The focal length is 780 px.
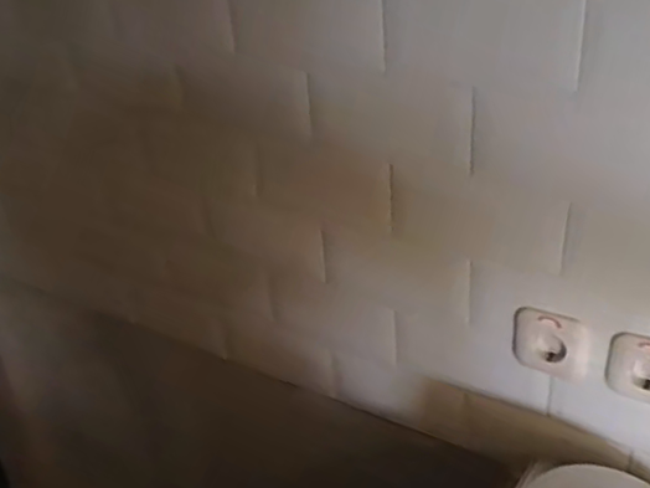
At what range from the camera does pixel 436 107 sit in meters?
0.813

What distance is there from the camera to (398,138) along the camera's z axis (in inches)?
34.20

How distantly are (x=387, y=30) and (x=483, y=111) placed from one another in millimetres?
129

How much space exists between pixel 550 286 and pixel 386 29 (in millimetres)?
320

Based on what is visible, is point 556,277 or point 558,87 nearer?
point 558,87

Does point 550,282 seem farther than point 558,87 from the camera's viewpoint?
Yes

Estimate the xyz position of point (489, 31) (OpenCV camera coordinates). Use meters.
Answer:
(0.155, -0.199, 0.739)

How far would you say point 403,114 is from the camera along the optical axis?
0.847 m

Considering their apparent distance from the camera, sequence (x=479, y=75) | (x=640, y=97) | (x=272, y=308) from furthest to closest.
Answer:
(x=272, y=308)
(x=479, y=75)
(x=640, y=97)

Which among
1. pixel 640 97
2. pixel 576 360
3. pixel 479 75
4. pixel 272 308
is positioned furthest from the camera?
pixel 272 308

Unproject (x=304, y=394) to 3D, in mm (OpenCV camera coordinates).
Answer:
(-31, 230, 1189)

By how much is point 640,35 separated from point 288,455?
2.700 feet

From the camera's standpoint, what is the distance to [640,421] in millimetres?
851

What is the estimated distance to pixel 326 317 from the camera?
1147 millimetres

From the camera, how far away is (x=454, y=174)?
836 mm

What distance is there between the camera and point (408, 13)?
2.575 feet

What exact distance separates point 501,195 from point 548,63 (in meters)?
0.149

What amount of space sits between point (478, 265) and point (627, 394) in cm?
21.0

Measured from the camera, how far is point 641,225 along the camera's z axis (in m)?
0.748

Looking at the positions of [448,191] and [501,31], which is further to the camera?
[448,191]

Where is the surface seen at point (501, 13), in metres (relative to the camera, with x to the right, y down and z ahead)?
(0.163, -0.213, 0.727)

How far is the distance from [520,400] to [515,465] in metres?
0.084

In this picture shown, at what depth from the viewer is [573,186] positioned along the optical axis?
2.515 ft
